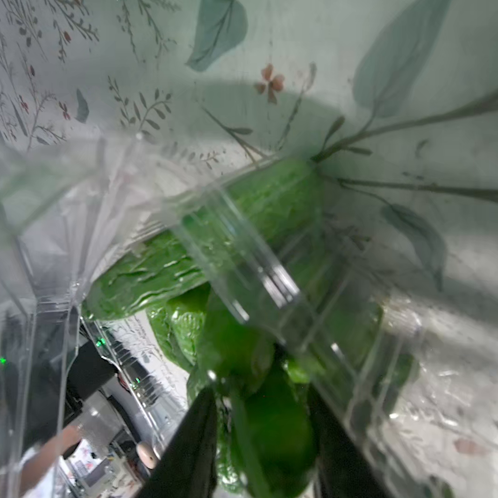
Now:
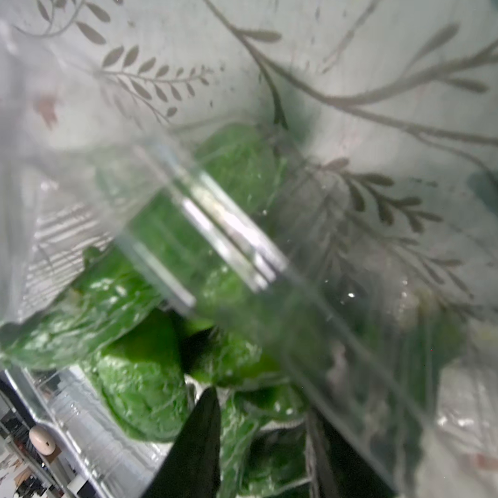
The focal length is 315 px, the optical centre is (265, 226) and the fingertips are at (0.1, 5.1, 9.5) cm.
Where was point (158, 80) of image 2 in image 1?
[189, 162]
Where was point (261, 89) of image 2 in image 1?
[247, 162]
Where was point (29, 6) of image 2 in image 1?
[116, 123]
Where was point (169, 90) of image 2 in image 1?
[196, 168]
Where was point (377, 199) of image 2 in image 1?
[332, 229]
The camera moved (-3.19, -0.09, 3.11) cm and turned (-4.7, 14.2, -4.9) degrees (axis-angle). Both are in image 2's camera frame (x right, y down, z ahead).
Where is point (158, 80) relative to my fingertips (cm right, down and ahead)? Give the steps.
Match in image 1: (189, 162)
Lens distortion: small
With the camera's turn undone = (189, 162) rotated by (4.7, -14.2, 4.9) degrees = (104, 116)
Disparity in x = 104 - 158 = -54 px
Pixels from centre = 104 - 265 = -161 px
Depth = (focal length × move right - pixels from centre × move ahead) / disparity = (315 × (-3.19) - (-161) × 3.11) / (-54) = (-1004.85 - (-500.71)) / (-54) = -504.14 / (-54) = 9.3 cm
Right of the camera ≈ -3.2 cm
Down from the camera ≈ -4.0 cm
From the fingertips = (right, down, depth) - fingertips = (-3.2, -4.0, 9.3) - (0.1, 5.1, 9.5) = (-3.3, -9.1, -0.2) cm
If I closed now, would that point be between the fingertips? no
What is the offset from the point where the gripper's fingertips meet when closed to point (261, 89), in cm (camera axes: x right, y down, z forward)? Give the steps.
Match in image 1: (247, 162)
Lens distortion: small
With the camera's turn undone = (247, 162) rotated by (4.7, -14.2, 4.9) degrees = (172, 126)
Disparity in x = 172 - 261 = -89 px
Pixels from centre = 172 - 265 = -93 px
Depth = (focal length × move right - pixels from centre × move ahead) / disparity = (315 × (-3.19) - (-93) × 3.11) / (-89) = (-1004.85 - (-289.23)) / (-89) = -715.62 / (-89) = 8.0 cm
Right of the camera ≈ -0.1 cm
Down from the camera ≈ -3.2 cm
From the fingertips = (right, down, depth) - fingertips = (-0.1, -3.2, 8.0) - (0.1, 5.1, 9.5) = (-0.2, -8.3, -1.5) cm
If I closed now, would that point be between the fingertips? no
